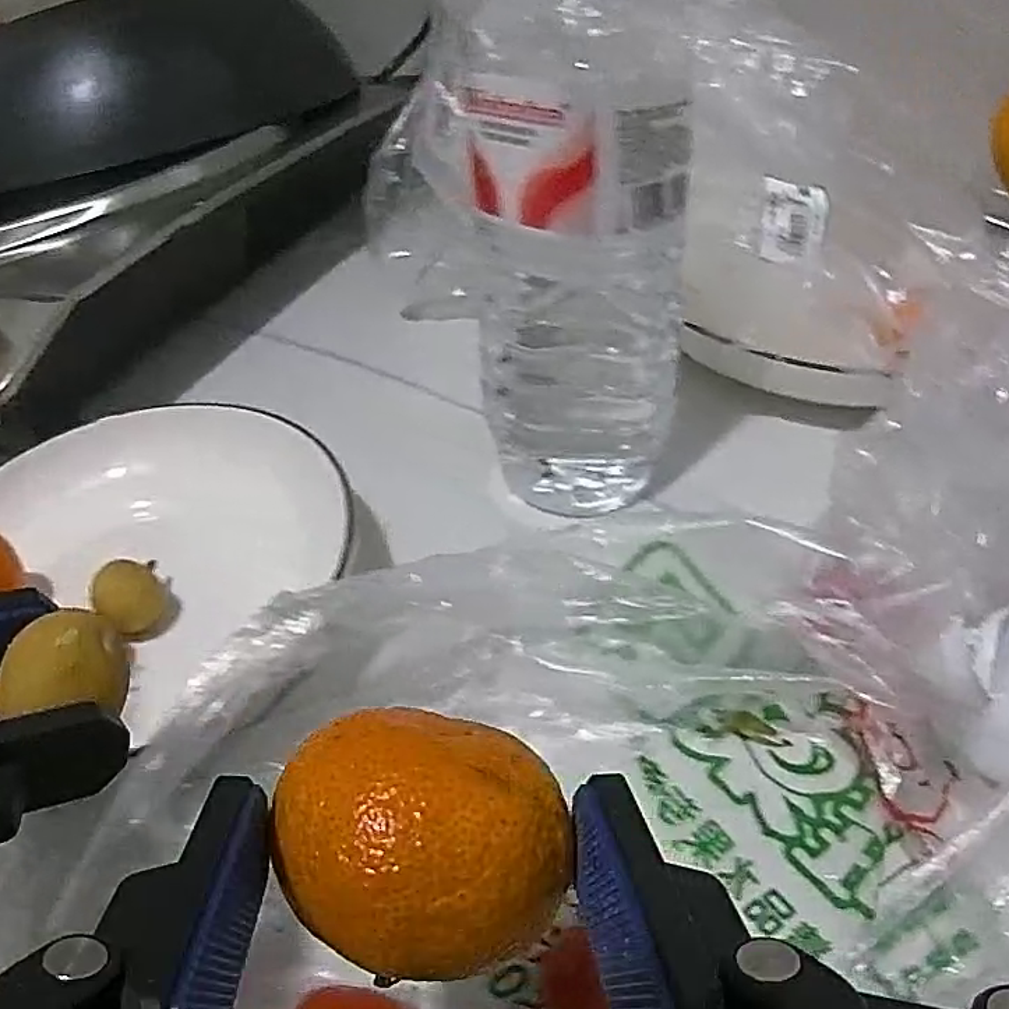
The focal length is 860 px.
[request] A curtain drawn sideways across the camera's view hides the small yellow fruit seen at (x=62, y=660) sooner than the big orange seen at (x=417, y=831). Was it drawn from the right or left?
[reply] left
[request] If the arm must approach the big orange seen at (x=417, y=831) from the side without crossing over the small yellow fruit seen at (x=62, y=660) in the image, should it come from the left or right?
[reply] right
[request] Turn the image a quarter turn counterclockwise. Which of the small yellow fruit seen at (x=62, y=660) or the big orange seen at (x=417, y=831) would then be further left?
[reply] the small yellow fruit
